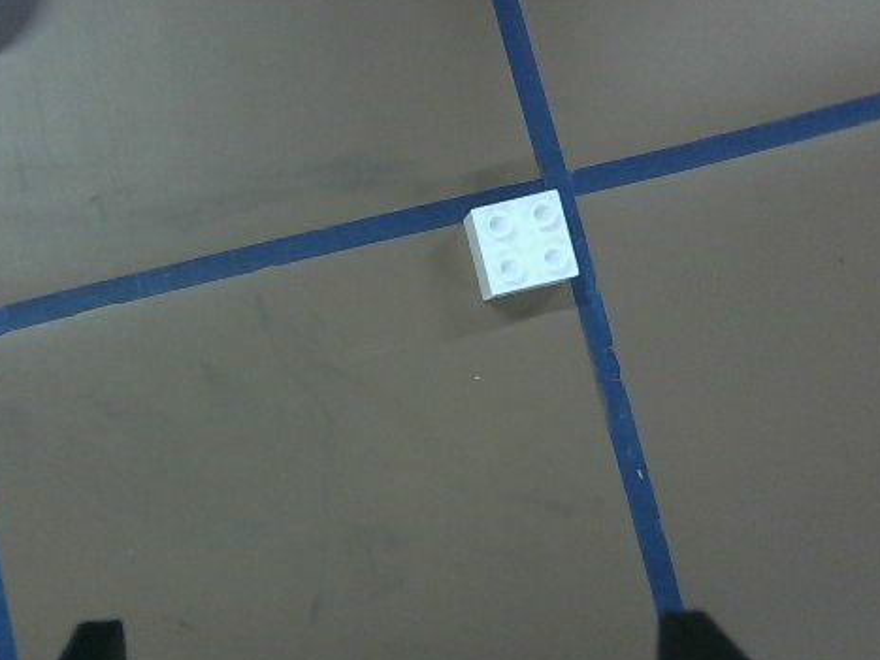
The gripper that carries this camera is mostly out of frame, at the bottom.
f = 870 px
### Quick check: fingertips to the white block at column 521, row 247, along the approach axis, how far?
(A) 16.9 in
(B) 28.2 in
(C) 6.0 in
(D) 10.1 in
C

### Operator question: how far should I jog the arm left/right and up/down to center on the white block at column 521, row 247?
(A) left: 2.2 in and up: 2.8 in
(B) left: 2.2 in and down: 2.8 in
(C) right: 2.2 in and up: 2.8 in
(D) right: 2.2 in and down: 2.8 in
C

